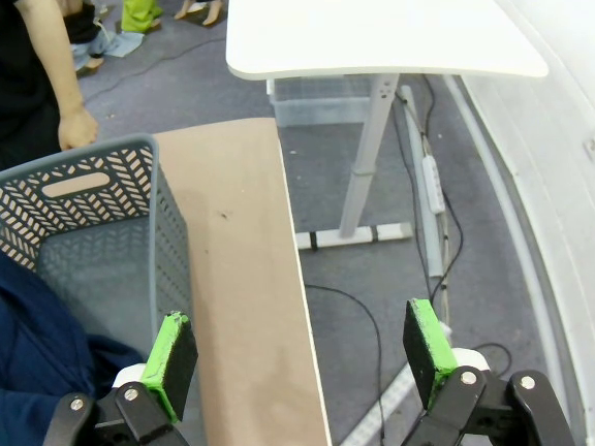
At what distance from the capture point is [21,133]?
1.876ft

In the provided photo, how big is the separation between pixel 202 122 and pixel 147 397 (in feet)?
4.739

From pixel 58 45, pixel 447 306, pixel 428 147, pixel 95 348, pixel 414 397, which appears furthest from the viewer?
pixel 428 147

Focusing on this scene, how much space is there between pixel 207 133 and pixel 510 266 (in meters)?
1.102

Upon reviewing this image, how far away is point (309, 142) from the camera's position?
139.6 cm

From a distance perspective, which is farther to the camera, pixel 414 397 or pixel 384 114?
pixel 414 397

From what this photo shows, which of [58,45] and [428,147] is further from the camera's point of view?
[428,147]

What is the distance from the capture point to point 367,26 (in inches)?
23.16

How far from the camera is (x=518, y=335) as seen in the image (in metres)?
1.018

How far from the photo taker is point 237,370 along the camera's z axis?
35.1cm

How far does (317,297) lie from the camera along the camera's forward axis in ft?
3.559

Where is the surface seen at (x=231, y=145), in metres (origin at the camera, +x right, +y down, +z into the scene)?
(-0.088, -0.104, 0.492)

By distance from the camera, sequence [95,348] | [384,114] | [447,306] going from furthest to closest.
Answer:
1. [447,306]
2. [384,114]
3. [95,348]

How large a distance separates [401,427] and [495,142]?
104.9cm

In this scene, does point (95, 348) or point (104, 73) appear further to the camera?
point (104, 73)

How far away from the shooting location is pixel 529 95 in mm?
1031

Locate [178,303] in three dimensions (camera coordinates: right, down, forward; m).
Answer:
(-0.107, 0.071, 0.318)

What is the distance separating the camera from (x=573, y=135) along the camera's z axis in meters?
0.868

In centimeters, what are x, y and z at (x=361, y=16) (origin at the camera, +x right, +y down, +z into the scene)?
(11.3, -37.9, 60.9)

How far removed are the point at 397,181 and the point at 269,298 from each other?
1.020m

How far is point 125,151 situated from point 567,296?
1.230 meters

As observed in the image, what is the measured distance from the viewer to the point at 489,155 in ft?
4.300

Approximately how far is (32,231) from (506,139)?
4.550 feet
